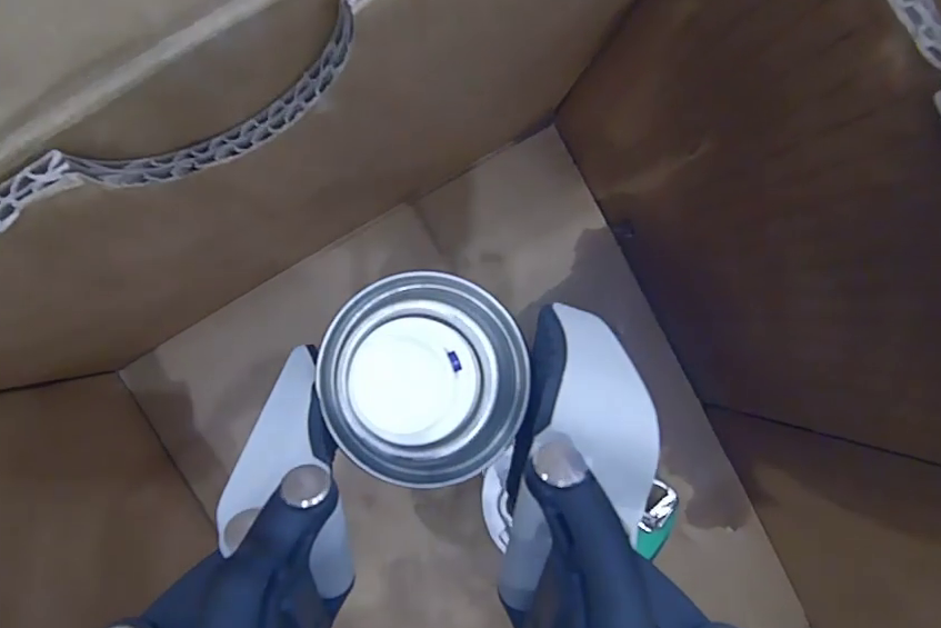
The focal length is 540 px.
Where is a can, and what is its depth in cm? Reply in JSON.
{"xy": [421, 365], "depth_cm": 10.4}
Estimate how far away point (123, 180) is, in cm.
9.3
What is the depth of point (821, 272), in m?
0.134
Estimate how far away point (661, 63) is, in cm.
14.9
